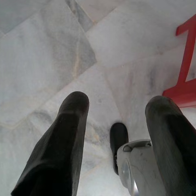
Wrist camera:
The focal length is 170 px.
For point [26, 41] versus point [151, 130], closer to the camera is point [151, 130].
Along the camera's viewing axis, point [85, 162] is 25.9 in out.
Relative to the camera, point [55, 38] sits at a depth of 27.4 in.
